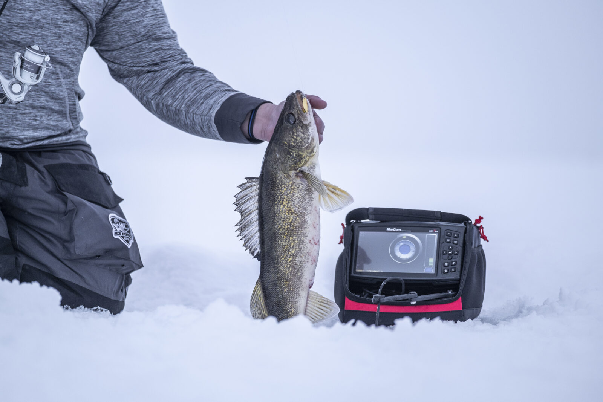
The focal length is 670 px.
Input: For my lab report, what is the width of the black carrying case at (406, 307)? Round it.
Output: approx. 0.3 m
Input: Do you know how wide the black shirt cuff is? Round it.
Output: approx. 0.1 m
